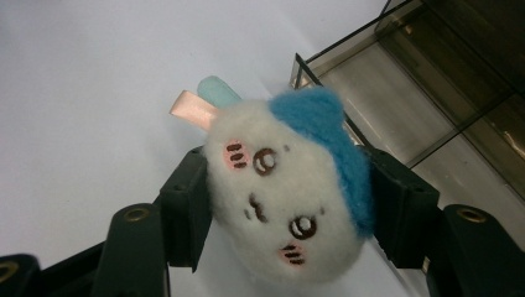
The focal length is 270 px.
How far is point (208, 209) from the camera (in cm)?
7.6
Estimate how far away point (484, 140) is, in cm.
15.5
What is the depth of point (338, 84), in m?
0.165
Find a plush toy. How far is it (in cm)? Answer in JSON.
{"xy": [289, 182], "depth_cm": 6.4}
